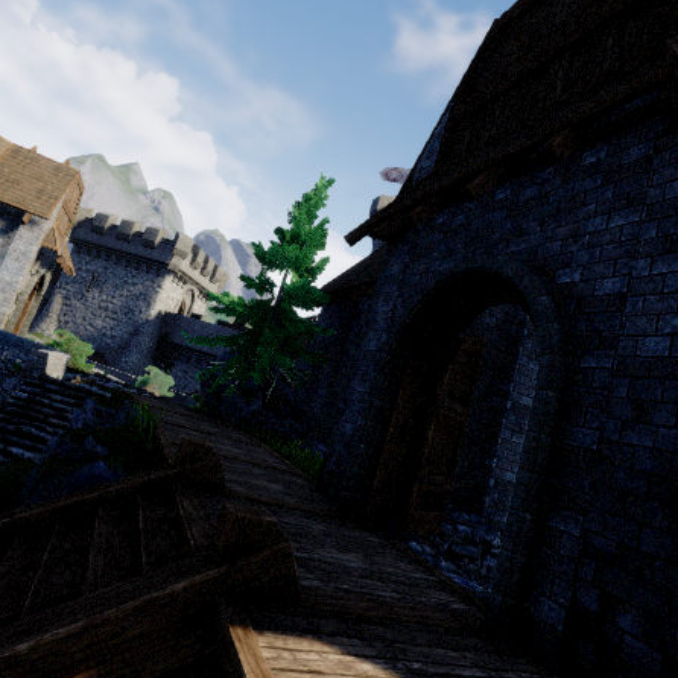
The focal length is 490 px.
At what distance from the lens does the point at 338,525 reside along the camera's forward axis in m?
6.75

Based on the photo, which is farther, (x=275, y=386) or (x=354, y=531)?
(x=275, y=386)

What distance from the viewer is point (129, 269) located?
144 ft

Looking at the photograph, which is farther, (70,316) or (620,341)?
(70,316)

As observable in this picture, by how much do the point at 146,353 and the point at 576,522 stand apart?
1682 inches

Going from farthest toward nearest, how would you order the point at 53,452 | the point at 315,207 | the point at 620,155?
1. the point at 315,207
2. the point at 53,452
3. the point at 620,155

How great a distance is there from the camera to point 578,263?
504 centimetres

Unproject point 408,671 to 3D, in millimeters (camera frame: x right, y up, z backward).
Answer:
(451, -2138, -3269)

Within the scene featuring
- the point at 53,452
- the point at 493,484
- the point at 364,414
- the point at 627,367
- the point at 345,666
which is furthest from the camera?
the point at 493,484

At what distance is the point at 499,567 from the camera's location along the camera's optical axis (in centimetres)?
444

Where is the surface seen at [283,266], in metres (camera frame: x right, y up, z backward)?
(-1.93, 2.57, -16.93)

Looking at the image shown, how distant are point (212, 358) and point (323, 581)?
129 ft

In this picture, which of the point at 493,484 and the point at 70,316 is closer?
the point at 493,484

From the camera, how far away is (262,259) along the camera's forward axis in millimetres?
17513

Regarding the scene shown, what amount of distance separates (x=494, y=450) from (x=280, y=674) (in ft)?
24.3

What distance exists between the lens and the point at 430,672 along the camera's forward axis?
3343 mm

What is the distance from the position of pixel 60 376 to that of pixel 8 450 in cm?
492

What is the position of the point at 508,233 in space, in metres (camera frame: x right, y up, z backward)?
(2.23, 1.40, -6.28)

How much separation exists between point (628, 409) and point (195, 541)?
153 inches

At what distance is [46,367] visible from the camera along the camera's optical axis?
14984 mm

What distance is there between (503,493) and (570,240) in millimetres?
5777

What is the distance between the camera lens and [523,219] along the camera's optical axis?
20.0 feet

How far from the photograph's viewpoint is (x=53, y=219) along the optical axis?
2339 cm
